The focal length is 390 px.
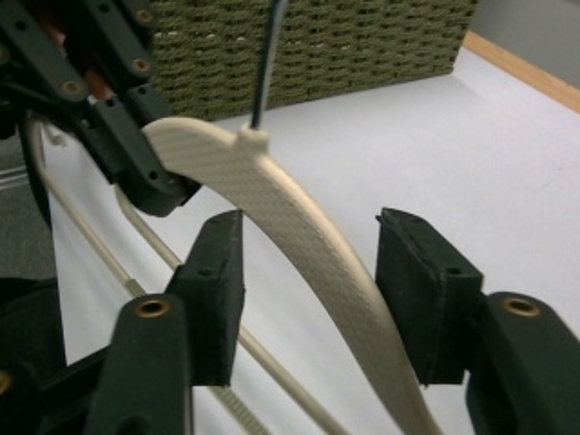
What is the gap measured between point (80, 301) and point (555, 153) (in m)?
0.401

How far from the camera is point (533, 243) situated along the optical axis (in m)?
0.283

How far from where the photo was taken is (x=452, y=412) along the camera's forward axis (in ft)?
0.654

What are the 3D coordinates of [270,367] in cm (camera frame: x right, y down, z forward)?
(-1.0, 7.7, 20.2)

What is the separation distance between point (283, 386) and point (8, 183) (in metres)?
1.402

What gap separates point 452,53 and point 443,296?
43.5 cm

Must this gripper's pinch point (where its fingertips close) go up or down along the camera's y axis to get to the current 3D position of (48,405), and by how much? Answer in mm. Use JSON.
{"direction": "down", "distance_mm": 22}

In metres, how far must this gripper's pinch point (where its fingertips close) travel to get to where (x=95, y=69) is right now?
0.116

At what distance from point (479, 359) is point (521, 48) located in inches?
65.98

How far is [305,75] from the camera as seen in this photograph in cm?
37.1

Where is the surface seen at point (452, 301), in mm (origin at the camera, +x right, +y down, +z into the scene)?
(31, 16, 76)

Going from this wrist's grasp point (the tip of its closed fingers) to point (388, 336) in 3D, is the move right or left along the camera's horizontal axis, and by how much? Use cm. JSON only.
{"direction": "right", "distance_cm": 1.8}

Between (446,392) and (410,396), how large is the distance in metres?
0.134

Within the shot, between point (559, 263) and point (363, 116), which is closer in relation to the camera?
point (559, 263)

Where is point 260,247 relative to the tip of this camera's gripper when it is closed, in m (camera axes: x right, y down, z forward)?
(-0.026, 0.012, 0.152)

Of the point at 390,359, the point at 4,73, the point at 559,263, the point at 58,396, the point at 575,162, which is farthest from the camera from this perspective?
the point at 575,162

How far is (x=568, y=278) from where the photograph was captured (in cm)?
26.4

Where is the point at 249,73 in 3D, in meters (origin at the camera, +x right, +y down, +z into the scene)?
(-0.036, -0.127, 0.345)

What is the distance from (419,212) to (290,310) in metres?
0.130

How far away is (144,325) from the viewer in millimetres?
65

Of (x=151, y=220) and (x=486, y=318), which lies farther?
(x=151, y=220)

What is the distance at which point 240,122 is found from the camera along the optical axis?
36.5 centimetres

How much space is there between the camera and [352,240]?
27.4cm

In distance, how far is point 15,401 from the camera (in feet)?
0.178

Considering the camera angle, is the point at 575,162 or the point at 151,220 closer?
the point at 151,220

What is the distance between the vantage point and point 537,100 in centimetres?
42.6

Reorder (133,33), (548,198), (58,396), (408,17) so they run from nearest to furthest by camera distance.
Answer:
(58,396) → (133,33) → (548,198) → (408,17)
